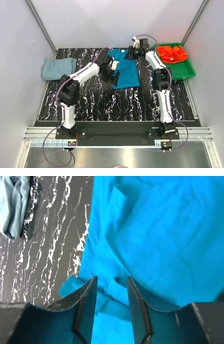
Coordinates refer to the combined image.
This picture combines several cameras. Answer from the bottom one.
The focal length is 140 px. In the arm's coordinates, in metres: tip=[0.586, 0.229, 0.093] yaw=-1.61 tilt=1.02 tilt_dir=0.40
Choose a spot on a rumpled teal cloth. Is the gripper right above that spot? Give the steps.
Rumpled teal cloth: pixel (157, 239)
Going straight down, the gripper lands at: (138, 274)
Offset right in the picture ≈ 0.030 m
Offset up in the picture ≈ 0.050 m
Picture right, in the arm's axes = (cos(yaw), sin(yaw)) = (cos(-1.61), sin(-1.61)) = (-0.039, -0.999)
Picture up, in the arm's axes = (-sin(yaw), cos(yaw)) = (0.999, -0.039)
Move = offset right × picture right + offset up × picture up = 0.030 × (-0.039, -0.999) + 0.050 × (0.999, -0.039) = (0.049, -0.032) m
Goal = tip + move = (0.586, 0.229) + (0.049, -0.032) = (0.635, 0.197) m
Distance to move = √(0.049² + (-0.032)²) = 0.059 m
Lined up (within 0.02 m)? 0.059 ≥ 0.02, so no
